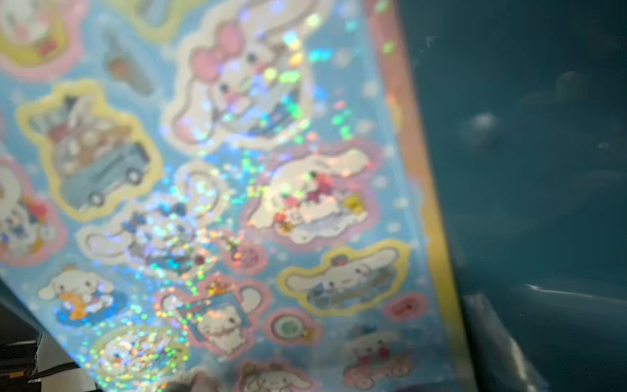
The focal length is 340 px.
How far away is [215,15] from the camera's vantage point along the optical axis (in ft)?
0.169

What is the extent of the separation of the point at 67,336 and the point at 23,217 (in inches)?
1.28

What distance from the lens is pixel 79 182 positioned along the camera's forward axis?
6.2 centimetres

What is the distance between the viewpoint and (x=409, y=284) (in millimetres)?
74

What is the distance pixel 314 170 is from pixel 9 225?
6.5 centimetres

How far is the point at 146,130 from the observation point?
0.058 m

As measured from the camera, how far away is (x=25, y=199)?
6.2 centimetres

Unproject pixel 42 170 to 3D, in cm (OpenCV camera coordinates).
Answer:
(-5.2, -0.5, 6.0)

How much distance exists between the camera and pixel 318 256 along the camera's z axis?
7.0 cm

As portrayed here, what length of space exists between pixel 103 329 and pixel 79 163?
4.2 cm

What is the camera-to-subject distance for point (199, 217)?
0.063m

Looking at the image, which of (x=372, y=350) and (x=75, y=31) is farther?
(x=372, y=350)

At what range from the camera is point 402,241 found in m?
0.070

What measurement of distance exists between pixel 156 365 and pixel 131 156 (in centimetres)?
5.1

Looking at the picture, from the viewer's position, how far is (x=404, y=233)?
6.9 cm

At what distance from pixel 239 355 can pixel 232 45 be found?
0.063 meters

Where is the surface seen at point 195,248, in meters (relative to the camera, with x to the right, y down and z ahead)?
(-0.024, 0.010, 0.067)

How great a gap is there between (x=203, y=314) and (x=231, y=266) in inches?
0.61

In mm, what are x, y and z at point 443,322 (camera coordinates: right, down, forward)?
(28, 26, 79)
